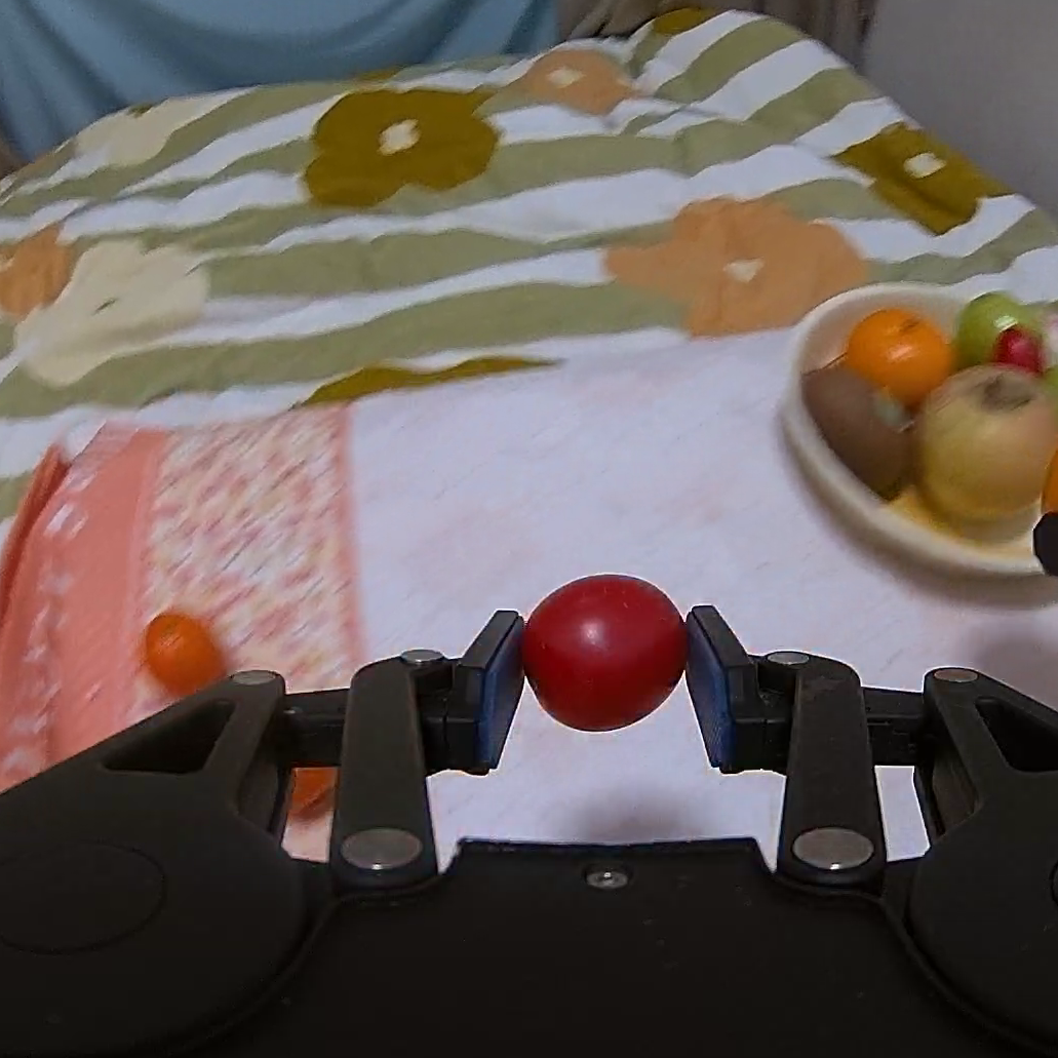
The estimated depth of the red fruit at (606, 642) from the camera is 0.132 meters.
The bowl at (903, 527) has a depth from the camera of 0.303 meters.
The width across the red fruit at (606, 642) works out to 0.030 meters.
